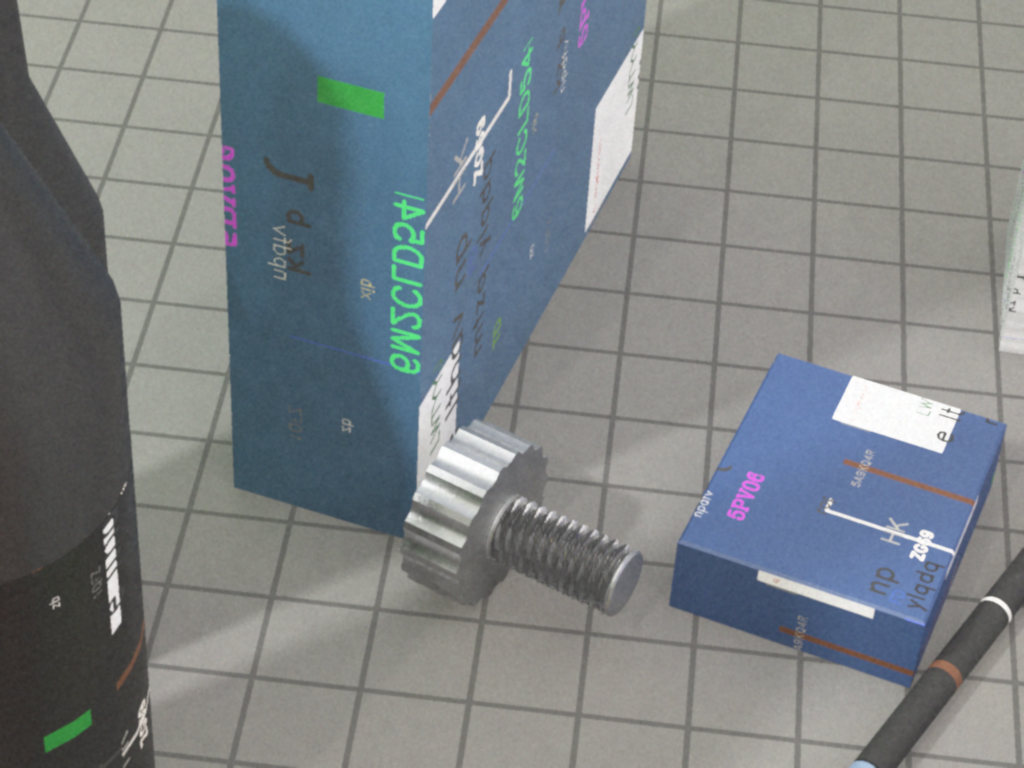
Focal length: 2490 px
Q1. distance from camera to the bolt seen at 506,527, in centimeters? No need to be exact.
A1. 67 centimetres.

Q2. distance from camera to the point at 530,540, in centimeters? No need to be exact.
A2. 66 centimetres.

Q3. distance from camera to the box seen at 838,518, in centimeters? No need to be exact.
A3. 68 centimetres.

